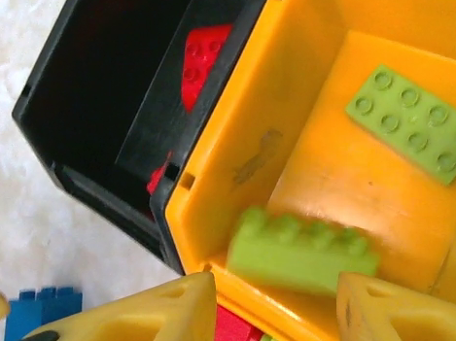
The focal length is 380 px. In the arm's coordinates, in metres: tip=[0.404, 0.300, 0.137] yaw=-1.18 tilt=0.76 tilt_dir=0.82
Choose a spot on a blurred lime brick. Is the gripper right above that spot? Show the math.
Blurred lime brick: pixel (298, 250)
Spot straight below the gripper: (345, 266)
Error right in the image: about -0.021 m
Error up in the image: about 0.007 m
Image right, in the arm's axes = (cos(yaw), sin(yaw)) = (cos(-1.18), sin(-1.18)) = (0.381, -0.925)
Image up, in the arm's axes = (-sin(yaw), cos(yaw)) = (0.925, 0.381)
Move = error right * image right + error up * image up = -0.021 * (0.381, -0.925) + 0.007 * (0.925, 0.381) = (-0.002, 0.022) m
Target = tip + move = (0.404, 0.300) + (-0.002, 0.022) = (0.402, 0.322) m
Distance to move = sqrt((-0.002)^2 + 0.022^2) = 0.022 m
Lined up (within 0.02 m)? 0.022 >= 0.02, so no
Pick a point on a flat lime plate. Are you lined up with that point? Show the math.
Flat lime plate: pixel (417, 123)
Spot straight below the gripper: (345, 266)
Error right in the image: about 0.035 m
Error up in the image: about 0.067 m
Image right, in the arm's axes = (cos(yaw), sin(yaw)) = (cos(-1.18), sin(-1.18)) = (0.381, -0.925)
Image up, in the arm's axes = (-sin(yaw), cos(yaw)) = (0.925, 0.381)
Move = error right * image right + error up * image up = 0.035 * (0.381, -0.925) + 0.067 * (0.925, 0.381) = (0.075, -0.007) m
Target = tip + move = (0.404, 0.300) + (0.075, -0.007) = (0.479, 0.293) m
Distance to move = sqrt(0.075^2 + (-0.007)^2) = 0.075 m
Lined up (within 0.02 m)? 0.075 >= 0.02, so no
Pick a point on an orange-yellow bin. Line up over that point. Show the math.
Orange-yellow bin: pixel (235, 143)
Spot straight below the gripper: (345, 266)
Error right in the image: about -0.041 m
Error up in the image: about 0.054 m
Image right, in the arm's axes = (cos(yaw), sin(yaw)) = (cos(-1.18), sin(-1.18)) = (0.381, -0.925)
Image up, in the arm's axes = (-sin(yaw), cos(yaw)) = (0.925, 0.381)
Move = error right * image right + error up * image up = -0.041 * (0.381, -0.925) + 0.054 * (0.925, 0.381) = (0.034, 0.058) m
Target = tip + move = (0.404, 0.300) + (0.034, 0.058) = (0.438, 0.358) m
Distance to move = sqrt(0.034^2 + 0.058^2) = 0.067 m
Already lined up (within 0.02 m)? 0.067 >= 0.02, so no
